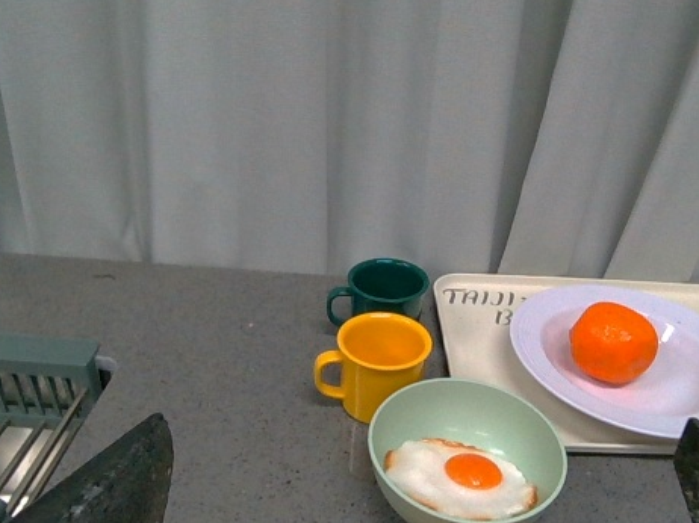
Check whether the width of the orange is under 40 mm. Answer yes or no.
No.
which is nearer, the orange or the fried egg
fried egg
